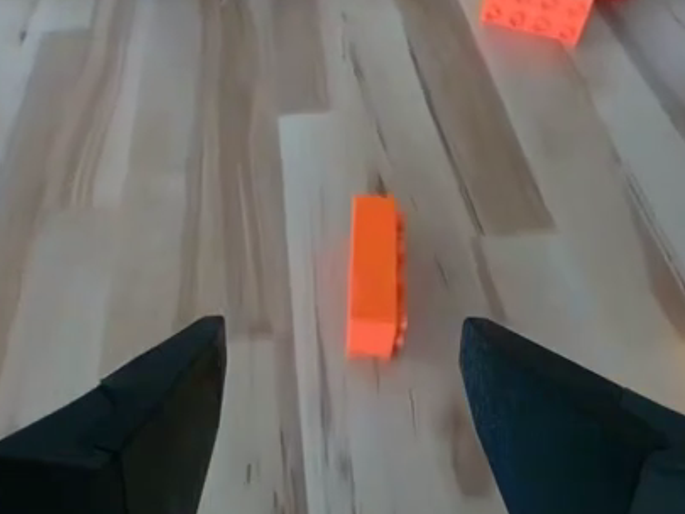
Q: In this image, which is closer: the spot at pixel [393, 117] or the spot at pixel [137, 308]?
A: spot at pixel [137, 308]
Q: From the spot at pixel [474, 73], how far is the spot at pixel [393, 117]? I need it in centimetres. Number only.
A: 6.5
Q: From where this photo was taken, how far away is the spot at pixel [379, 217]? I need it in centimetres. Number only.
A: 24.1
Q: Can you measure the spot at pixel [415, 425] to the spot at pixel [137, 308]? I need it in centimetres. Number only.
A: 13.6
Q: how far away is the spot at pixel [345, 382] from the spot at pixel [379, 217]
I need it in centimetres. Number only.
A: 7.3
Q: How far back from the lens is the spot at pixel [655, 284]? I need it in centimetres. Number only.
A: 25.9
Q: camera to the spot at pixel [415, 425] distance pls
I need it in centimetres. Number only.
A: 22.3
